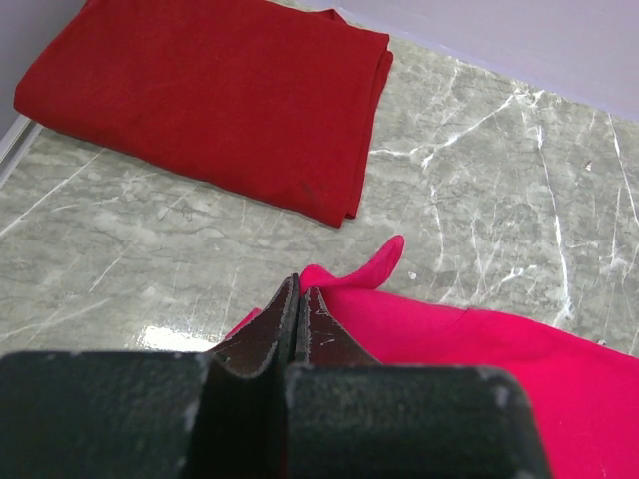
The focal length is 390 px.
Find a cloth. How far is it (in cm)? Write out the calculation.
Pixel: (250, 97)
Endpoints: (66, 28), (372, 131)
Apparent size = √((372 - 66)² + (131 - 28)²) = 323 px
Actual size ≈ 26.7 cm
Distance from the camera = focal length × actual size / apparent size = 390 × 26.7 / 323 = 32.2 cm
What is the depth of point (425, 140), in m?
0.385
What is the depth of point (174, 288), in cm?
28.5
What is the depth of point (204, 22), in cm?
35.3
